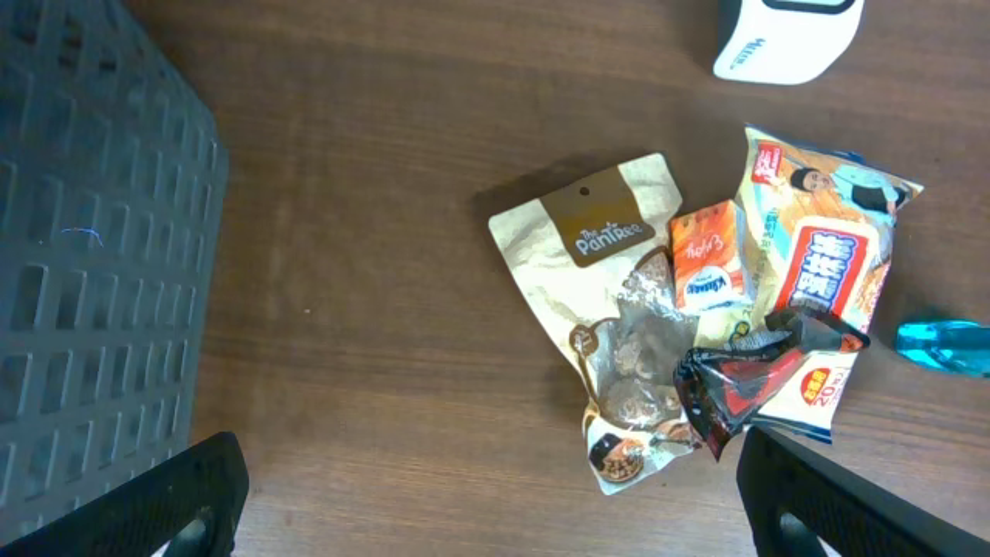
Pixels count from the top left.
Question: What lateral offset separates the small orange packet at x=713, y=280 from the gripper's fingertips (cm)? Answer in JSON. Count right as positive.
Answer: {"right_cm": 15.3}

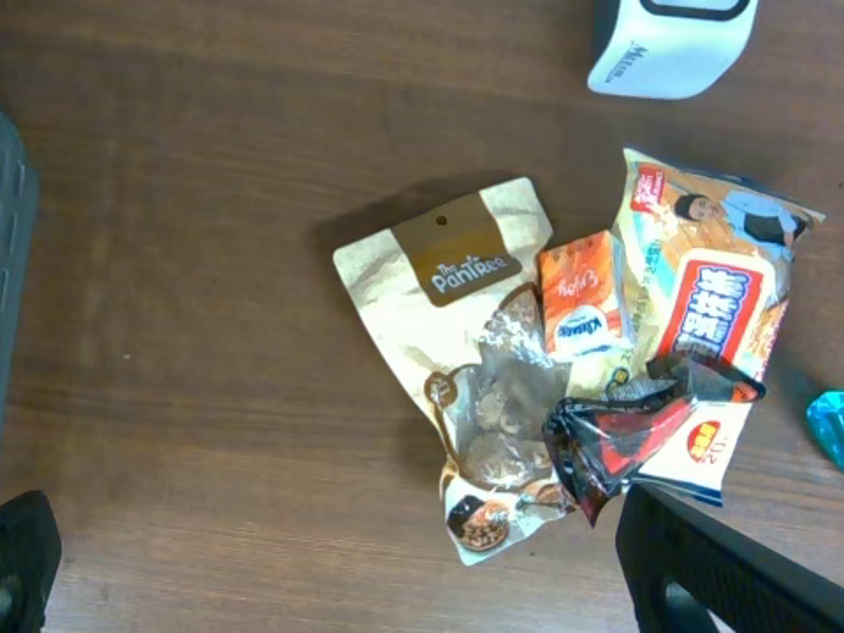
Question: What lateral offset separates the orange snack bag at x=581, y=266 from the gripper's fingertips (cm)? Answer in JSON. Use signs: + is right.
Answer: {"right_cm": 15.3}

